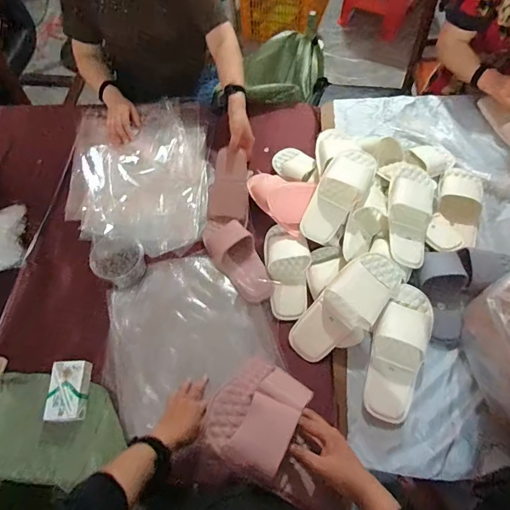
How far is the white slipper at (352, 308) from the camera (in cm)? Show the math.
Opposite edges: (390, 259), (304, 360)
Real size across the line of sight ≈ 27.8 cm
Size in the image = sqrt((390 - 304)^2 + (360 - 259)^2) = 133 px
Focal length ≈ 380 px
Distance = focal length * real size / size in the image = 380 * 27.8 / 133 = 79.4 cm
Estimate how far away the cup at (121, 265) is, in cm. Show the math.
Opposite edges: (88, 262), (146, 263)
Real size across the line of sight ≈ 13.1 cm
Size in the image = sqrt((146 - 88)^2 + (263 - 262)^2) = 58 px
Distance = focal length * real size / size in the image = 380 * 13.1 / 58 = 85.8 cm
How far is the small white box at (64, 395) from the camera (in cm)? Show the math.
Opposite edges: (72, 360), (63, 422)
Real size across the line of sight ≈ 12.4 cm
Size in the image = sqrt((72 - 63)^2 + (422 - 360)^2) = 63 px
Distance = focal length * real size / size in the image = 380 * 12.4 / 63 = 74.8 cm
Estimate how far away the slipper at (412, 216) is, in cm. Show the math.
Opposite edges: (416, 165), (401, 265)
Real size across the line of sight ≈ 22.7 cm
Size in the image = sqrt((416 - 401)^2 + (265 - 165)^2) = 101 px
Distance = focal length * real size / size in the image = 380 * 22.7 / 101 = 85.4 cm
